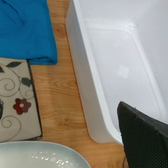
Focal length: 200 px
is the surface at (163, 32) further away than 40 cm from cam yep
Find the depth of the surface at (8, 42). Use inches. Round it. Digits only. 19
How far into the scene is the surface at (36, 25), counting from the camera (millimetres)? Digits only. 542
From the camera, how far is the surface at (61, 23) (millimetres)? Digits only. 598
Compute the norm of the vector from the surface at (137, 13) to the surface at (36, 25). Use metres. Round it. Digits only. 0.33
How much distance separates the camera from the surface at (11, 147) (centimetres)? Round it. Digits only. 38
